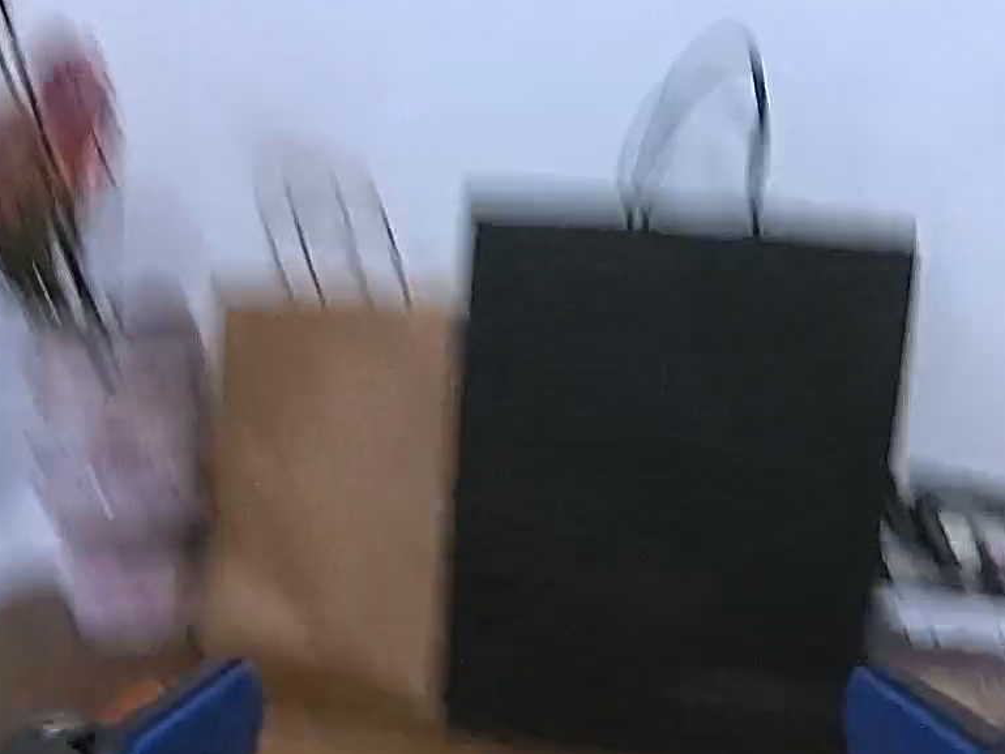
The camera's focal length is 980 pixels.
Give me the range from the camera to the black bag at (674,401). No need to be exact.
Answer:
52 cm
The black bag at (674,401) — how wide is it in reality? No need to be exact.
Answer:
24 cm
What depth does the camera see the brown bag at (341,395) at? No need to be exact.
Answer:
62 cm
